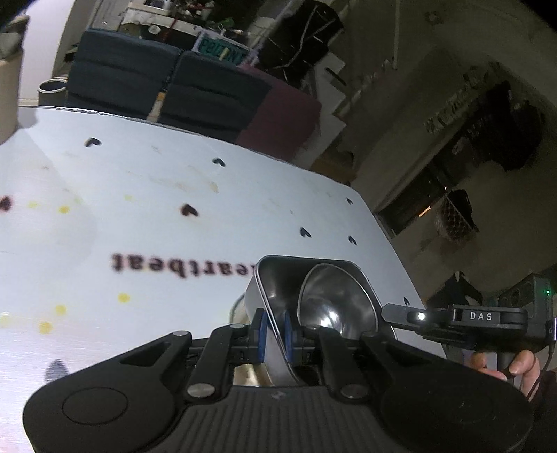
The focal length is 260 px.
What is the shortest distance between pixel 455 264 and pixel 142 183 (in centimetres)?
243.3

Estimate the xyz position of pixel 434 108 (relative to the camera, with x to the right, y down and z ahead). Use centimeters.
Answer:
(163.9, -152.4, 204.6)

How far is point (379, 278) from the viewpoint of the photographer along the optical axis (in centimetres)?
59.1

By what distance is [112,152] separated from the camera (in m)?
0.350

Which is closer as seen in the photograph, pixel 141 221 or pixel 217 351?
pixel 217 351

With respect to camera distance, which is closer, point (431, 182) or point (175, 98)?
point (175, 98)

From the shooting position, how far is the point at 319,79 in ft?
5.837

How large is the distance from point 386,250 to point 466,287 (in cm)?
157.3

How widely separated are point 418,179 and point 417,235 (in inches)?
23.94

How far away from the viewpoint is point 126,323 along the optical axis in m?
0.234

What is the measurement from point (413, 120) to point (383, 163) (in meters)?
0.630

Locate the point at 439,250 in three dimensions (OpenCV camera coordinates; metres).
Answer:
(1.507, -0.037, 2.095)

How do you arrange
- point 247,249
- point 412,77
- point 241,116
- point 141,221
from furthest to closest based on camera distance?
point 412,77
point 241,116
point 247,249
point 141,221

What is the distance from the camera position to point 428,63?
6.427ft

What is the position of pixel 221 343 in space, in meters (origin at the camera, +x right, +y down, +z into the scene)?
(-0.020, 0.031, 0.087)

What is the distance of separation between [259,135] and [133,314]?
1.925 metres

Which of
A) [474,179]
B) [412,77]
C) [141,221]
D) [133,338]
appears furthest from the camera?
[412,77]

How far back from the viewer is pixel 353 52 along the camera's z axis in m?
1.602

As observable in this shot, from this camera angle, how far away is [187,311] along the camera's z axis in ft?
0.940

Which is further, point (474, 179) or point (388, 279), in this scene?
point (474, 179)

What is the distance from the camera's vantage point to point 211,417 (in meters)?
0.050

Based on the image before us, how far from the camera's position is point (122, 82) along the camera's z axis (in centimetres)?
59.5

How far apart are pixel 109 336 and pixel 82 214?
0.544 feet
